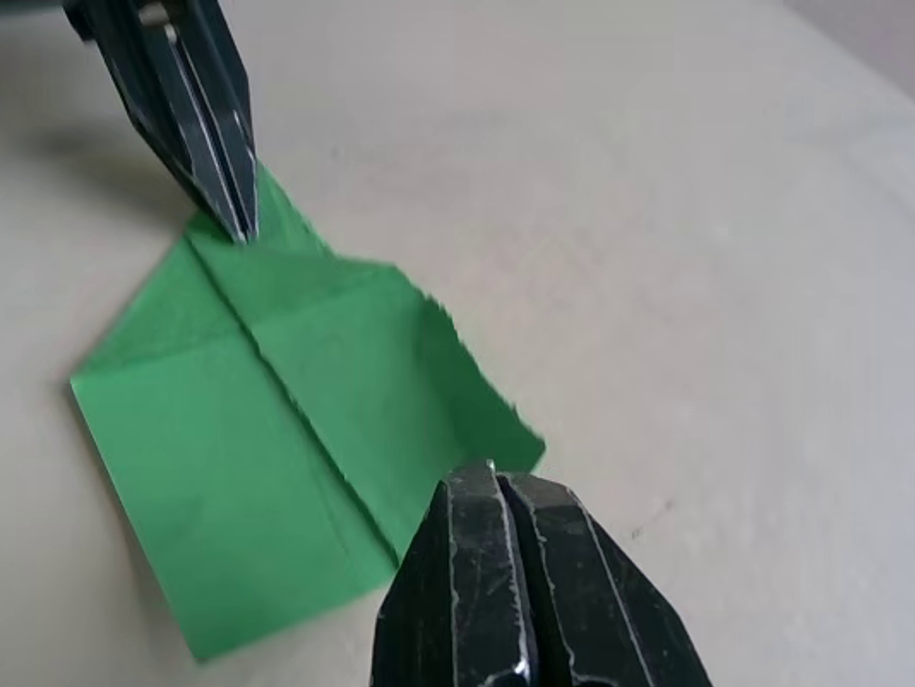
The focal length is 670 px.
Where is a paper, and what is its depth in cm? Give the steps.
Position in the image: (285, 465)
Edge pixels: (133, 527), (423, 295)
Apparent span = sqrt((423 - 133)^2 + (527 - 295)^2) = 371 px
Real span: about 8.6 cm
Distance = focal length * real span / apparent span = 670 * 8.6 / 371 = 15.5 cm
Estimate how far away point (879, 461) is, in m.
0.164
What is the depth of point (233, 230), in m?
0.173
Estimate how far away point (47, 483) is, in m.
0.135
